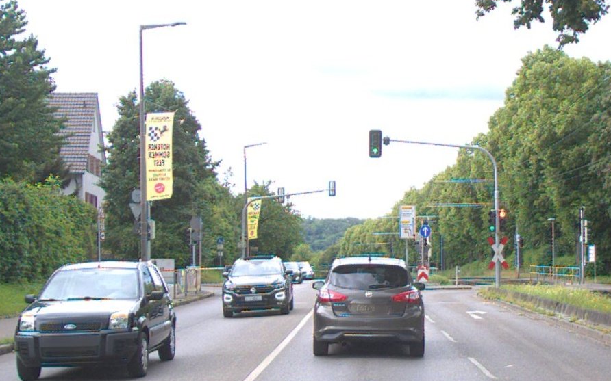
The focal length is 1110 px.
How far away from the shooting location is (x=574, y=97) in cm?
7163

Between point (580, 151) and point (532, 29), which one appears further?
point (580, 151)

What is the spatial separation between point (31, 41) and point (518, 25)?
80.7 ft

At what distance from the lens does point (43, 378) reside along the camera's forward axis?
15.4 meters

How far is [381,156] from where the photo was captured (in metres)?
43.7

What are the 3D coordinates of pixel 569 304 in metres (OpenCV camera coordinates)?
(6.58, 2.70, 27.09)

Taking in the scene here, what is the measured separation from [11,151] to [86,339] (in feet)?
88.3

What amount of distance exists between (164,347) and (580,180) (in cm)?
5814

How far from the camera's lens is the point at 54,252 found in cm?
3901

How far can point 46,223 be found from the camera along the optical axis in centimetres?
3731

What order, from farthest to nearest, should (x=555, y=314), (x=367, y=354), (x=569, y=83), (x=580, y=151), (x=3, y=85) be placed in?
1. (x=569, y=83)
2. (x=580, y=151)
3. (x=3, y=85)
4. (x=555, y=314)
5. (x=367, y=354)

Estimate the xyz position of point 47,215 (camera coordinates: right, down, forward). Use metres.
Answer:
(-8.56, 0.80, 37.61)

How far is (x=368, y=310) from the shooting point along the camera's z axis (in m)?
16.5

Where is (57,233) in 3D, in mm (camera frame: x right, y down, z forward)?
(-8698, 1460, 39598)

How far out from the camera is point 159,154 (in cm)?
4837

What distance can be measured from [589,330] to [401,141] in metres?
22.1

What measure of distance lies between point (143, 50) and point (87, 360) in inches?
1381

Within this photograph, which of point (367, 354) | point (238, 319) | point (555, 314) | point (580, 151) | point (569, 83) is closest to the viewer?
point (367, 354)

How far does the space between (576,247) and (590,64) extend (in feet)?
40.6

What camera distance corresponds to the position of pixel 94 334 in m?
15.0

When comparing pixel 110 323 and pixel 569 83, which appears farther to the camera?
pixel 569 83

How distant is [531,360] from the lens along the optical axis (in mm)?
16305

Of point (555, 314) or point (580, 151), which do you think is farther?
point (580, 151)
